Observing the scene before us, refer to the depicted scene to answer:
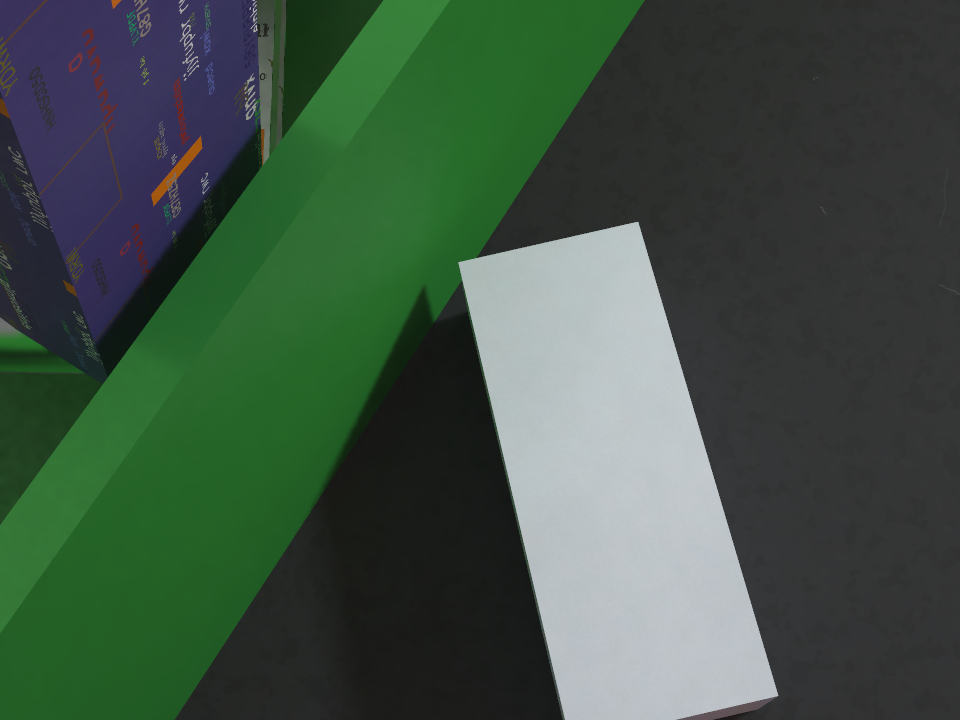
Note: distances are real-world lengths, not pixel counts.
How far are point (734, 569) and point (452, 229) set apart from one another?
0.119 m

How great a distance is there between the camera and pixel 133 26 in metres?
0.196

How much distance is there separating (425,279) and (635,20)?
125mm

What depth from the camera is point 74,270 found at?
22.7 centimetres

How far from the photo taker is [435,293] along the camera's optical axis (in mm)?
360

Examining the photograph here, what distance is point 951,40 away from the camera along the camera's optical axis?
1.297 ft

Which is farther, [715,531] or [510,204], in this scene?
[510,204]

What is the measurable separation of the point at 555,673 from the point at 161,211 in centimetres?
14.3

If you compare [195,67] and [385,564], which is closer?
[195,67]

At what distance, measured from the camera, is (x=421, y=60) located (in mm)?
271

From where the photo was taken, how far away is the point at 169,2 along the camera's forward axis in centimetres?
20.2

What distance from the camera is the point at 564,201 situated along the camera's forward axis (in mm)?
384

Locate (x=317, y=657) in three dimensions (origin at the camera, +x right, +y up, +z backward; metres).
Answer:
(-0.044, -0.081, -0.340)

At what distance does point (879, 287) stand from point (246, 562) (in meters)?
0.197

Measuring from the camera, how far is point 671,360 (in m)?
0.327

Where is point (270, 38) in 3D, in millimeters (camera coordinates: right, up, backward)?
(-65, 100, -390)
